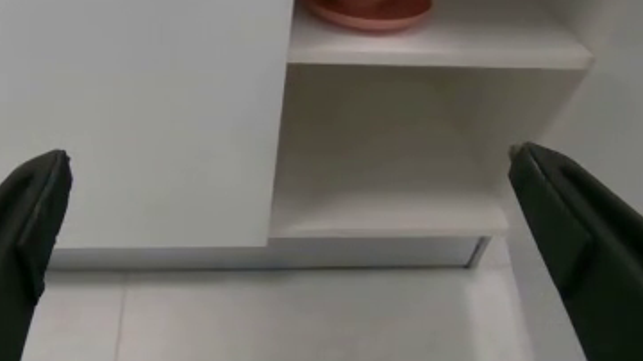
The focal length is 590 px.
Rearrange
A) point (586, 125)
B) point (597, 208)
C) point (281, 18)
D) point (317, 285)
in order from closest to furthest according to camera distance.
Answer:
point (597, 208)
point (281, 18)
point (586, 125)
point (317, 285)

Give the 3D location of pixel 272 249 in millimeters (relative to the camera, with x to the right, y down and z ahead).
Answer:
(-79, 108, 909)

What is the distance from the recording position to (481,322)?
91.9 cm

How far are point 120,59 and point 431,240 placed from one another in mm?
565

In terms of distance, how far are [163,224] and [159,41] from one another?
0.262 meters

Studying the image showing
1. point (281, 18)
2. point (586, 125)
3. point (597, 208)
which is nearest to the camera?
point (597, 208)

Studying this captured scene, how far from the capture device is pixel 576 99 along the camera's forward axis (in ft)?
2.544

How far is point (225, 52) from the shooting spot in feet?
2.085

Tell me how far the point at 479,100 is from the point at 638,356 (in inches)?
36.81

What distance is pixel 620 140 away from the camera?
27.96 inches

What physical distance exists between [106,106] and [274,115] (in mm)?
194

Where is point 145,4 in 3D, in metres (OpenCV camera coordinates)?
(-0.180, -0.179, 0.586)

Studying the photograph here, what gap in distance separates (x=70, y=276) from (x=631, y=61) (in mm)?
791

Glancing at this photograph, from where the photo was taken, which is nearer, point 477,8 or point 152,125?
point 152,125

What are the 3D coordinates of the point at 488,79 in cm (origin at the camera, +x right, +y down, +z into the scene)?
(25.9, -15.8, 97.0)

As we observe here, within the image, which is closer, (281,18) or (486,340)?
(281,18)

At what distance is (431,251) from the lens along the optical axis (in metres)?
0.973

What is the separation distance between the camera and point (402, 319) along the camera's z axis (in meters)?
0.901

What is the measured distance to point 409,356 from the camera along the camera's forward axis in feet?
2.810

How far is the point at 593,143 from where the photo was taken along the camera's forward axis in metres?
0.752

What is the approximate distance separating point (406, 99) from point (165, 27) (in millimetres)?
578

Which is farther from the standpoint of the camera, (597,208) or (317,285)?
(317,285)

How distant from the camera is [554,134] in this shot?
814 millimetres
